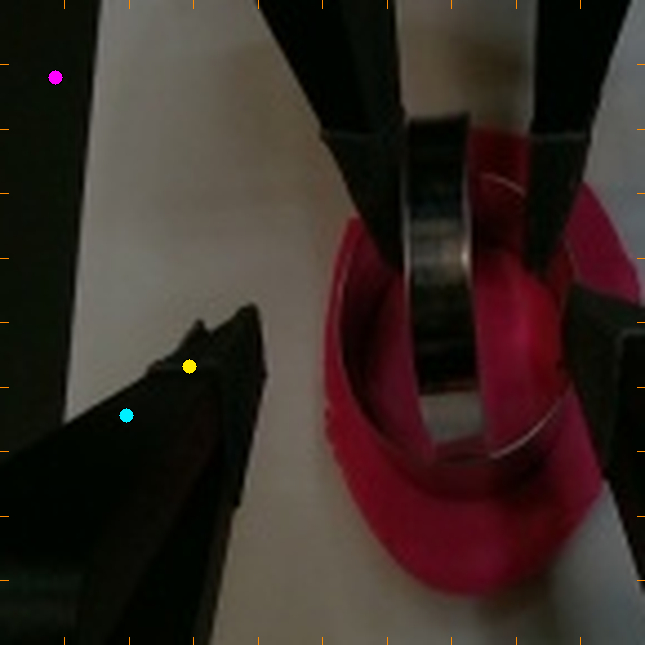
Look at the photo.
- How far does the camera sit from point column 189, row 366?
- 11.9 centimeters
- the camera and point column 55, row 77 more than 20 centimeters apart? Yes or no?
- Yes
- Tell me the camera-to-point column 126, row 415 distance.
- 10.3 centimeters
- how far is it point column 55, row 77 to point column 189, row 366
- 18.8 centimeters
